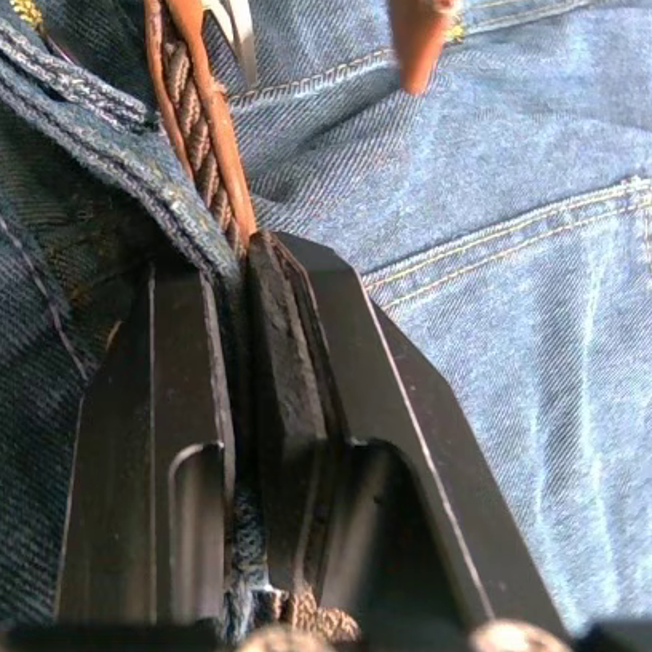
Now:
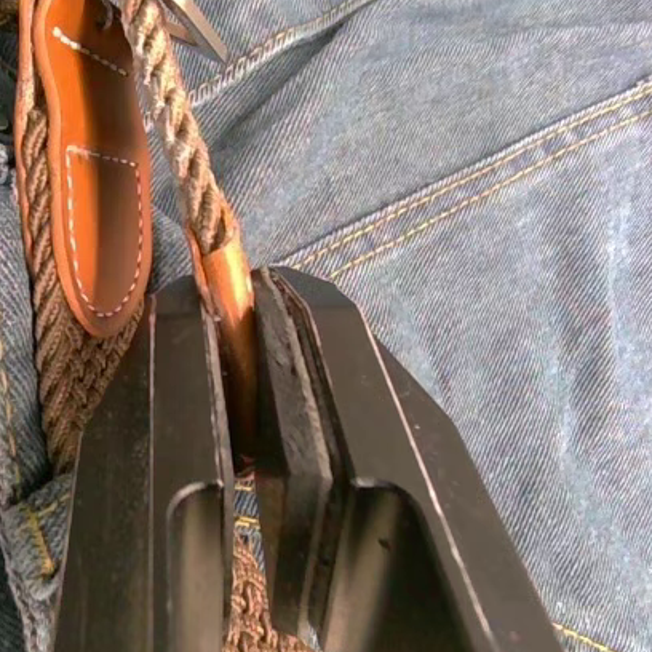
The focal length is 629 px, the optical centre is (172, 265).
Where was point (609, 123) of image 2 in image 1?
[597, 212]
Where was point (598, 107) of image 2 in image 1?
[590, 196]
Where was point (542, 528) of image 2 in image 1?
hidden
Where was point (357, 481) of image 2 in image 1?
on the gripper
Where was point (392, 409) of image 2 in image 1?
on the gripper
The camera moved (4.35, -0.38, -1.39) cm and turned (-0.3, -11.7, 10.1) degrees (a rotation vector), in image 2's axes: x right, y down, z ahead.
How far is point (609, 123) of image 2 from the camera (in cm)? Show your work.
In image 1: (597, 212)
Lens distortion: small
With the camera's turn undone = (597, 212) rotated by (0.3, 11.7, -10.1) degrees = (797, 99)
Disparity in x = 797 − 609 = 188 px
Pixels from centre = 797 − 172 = 625 px
Depth = (focal length × move right − pixels from centre × move ahead) ÷ disparity = (629 × 4.35 − 625 × (-1.39)) ÷ 188 = (2736.15 − (-868.75)) ÷ 188 = 3604.9 ÷ 188 = 19.2 cm
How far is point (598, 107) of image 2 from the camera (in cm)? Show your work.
In image 1: (590, 196)
Lens distortion: small
With the camera's turn undone = (590, 196) rotated by (0.3, 11.7, -10.1) degrees = (783, 82)
Disparity in x = 783 − 598 = 185 px
Pixels from centre = 783 − 172 = 611 px
Depth = (focal length × move right − pixels from centre × move ahead) ÷ disparity = (629 × 4.35 − 611 × (-1.39)) ÷ 185 = (2736.15 − (-849.29)) ÷ 185 = 3585.44 ÷ 185 = 19.4 cm
